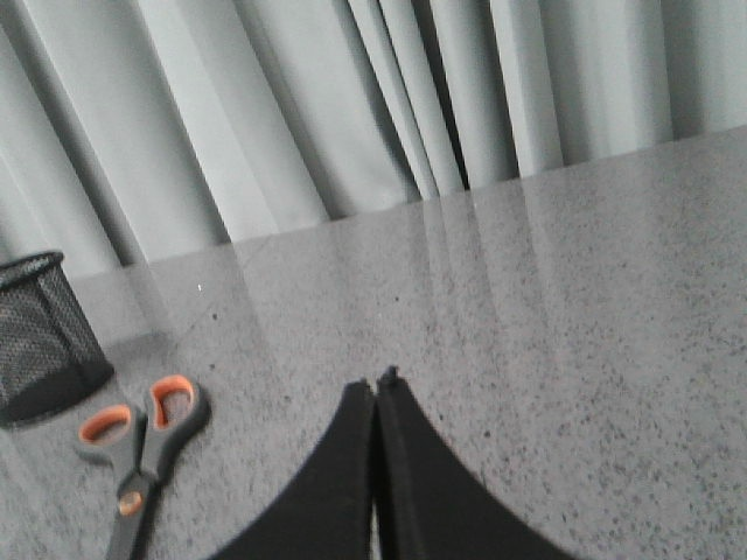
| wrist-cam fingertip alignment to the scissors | Left by 14.7 cm / down by 13.7 cm. |
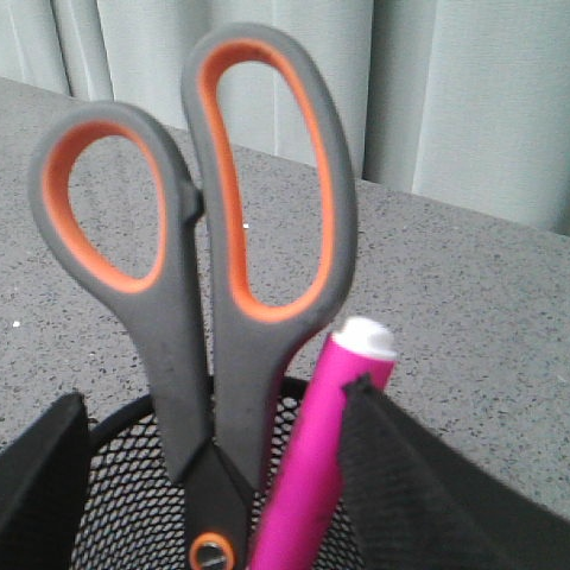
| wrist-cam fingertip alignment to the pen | Right by 1.8 cm / down by 1.5 cm. |
